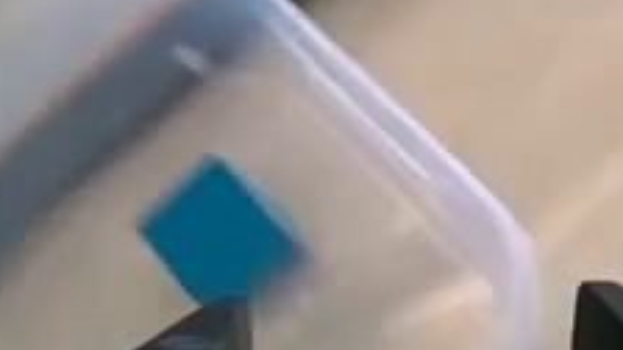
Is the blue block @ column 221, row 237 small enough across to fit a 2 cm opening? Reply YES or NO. NO
